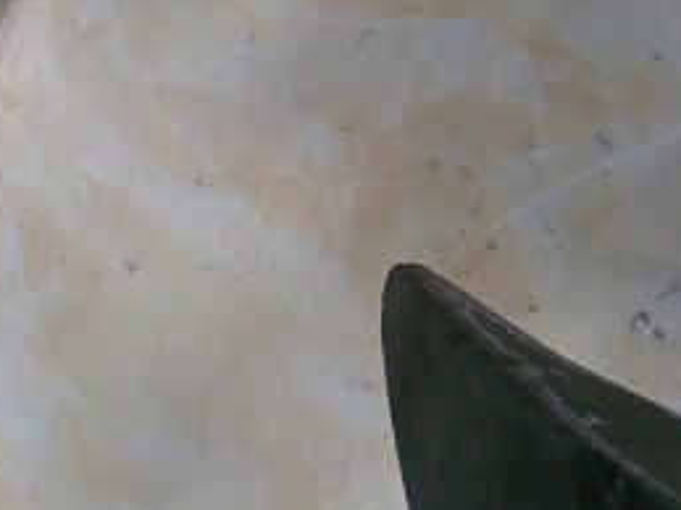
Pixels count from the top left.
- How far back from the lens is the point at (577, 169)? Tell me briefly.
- From the viewpoint of this photo, the point at (577, 169) is 16.1 centimeters away.
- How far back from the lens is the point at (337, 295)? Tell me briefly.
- From the viewpoint of this photo, the point at (337, 295) is 19.2 centimeters away.
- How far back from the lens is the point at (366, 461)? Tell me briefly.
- From the viewpoint of this photo, the point at (366, 461) is 20.7 centimeters away.
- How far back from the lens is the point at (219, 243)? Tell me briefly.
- From the viewpoint of this photo, the point at (219, 243) is 19.9 centimeters away.
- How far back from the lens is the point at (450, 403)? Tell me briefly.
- From the viewpoint of this photo, the point at (450, 403) is 12.2 centimeters away.
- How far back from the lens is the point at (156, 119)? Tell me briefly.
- From the viewpoint of this photo, the point at (156, 119) is 19.2 centimeters away.
